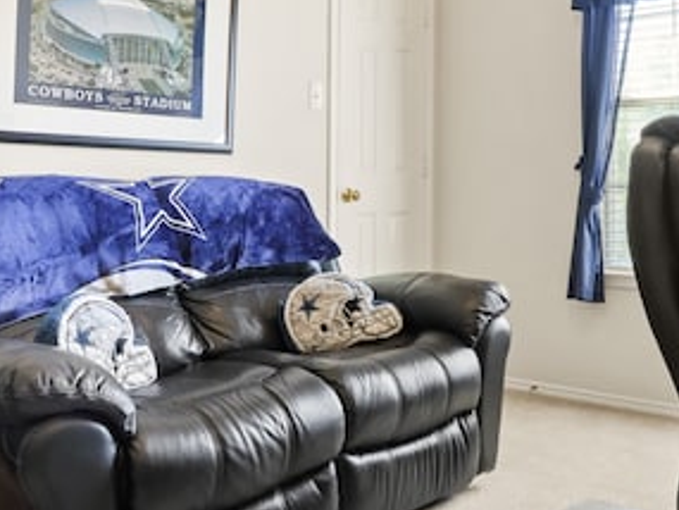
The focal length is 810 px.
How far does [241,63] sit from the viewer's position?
3475 mm

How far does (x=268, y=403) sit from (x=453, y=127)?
2611mm

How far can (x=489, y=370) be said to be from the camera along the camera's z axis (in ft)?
9.04

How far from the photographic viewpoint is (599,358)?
12.7ft

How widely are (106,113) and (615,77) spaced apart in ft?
7.42

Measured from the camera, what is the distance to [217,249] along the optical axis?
2.94 metres

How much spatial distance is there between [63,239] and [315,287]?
2.71ft

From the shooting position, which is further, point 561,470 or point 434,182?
point 434,182

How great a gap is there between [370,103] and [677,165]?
2.75 m

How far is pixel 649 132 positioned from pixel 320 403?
1148 mm

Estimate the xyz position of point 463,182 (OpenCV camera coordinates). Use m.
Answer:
(0.68, -0.40, 4.36)

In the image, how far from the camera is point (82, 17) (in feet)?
9.60

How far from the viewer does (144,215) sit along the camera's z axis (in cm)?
279

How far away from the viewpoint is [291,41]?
366cm

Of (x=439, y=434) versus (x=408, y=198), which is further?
(x=408, y=198)

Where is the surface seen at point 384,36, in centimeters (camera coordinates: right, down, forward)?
(24, -112, 410)

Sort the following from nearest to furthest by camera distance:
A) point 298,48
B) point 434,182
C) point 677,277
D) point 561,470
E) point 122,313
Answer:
point 677,277, point 122,313, point 561,470, point 298,48, point 434,182

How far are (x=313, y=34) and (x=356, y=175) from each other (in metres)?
0.71

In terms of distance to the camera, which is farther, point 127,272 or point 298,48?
point 298,48

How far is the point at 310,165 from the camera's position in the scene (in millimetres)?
3777

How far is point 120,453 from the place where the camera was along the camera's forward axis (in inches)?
72.7

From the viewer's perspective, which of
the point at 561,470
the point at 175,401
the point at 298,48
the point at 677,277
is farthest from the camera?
the point at 298,48

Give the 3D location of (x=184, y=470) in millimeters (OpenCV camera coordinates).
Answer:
(-337, 473, 1905)
